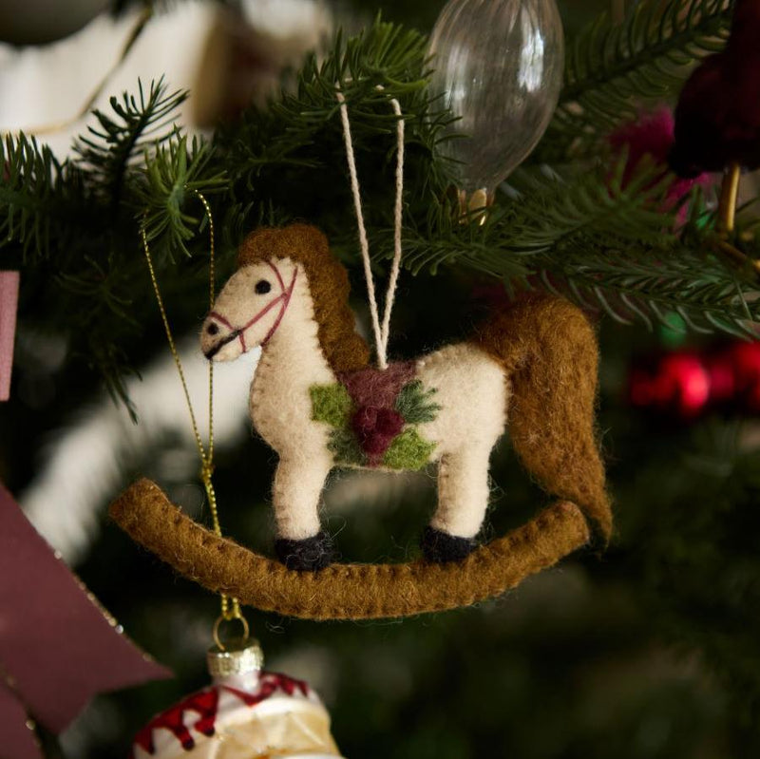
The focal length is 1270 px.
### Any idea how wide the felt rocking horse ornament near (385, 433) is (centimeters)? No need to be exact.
Side to side, the width of the felt rocking horse ornament near (385, 433) is about 12 centimeters.

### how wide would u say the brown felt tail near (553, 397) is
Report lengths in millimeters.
The brown felt tail near (553, 397) is approximately 21 millimeters in width.

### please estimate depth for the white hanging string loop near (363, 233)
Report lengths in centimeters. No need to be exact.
The distance from the camera to the white hanging string loop near (363, 233) is 29 centimeters.

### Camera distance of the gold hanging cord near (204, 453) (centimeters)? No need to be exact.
In this image, the depth of the gold hanging cord near (204, 453) is roughly 34 centimeters.

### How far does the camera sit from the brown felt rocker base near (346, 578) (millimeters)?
The camera is separated from the brown felt rocker base near (346, 578) by 301 millimeters.

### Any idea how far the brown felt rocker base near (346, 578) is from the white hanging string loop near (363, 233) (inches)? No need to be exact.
A string stretched from the brown felt rocker base near (346, 578) to the white hanging string loop near (363, 233) would measure 3 inches.

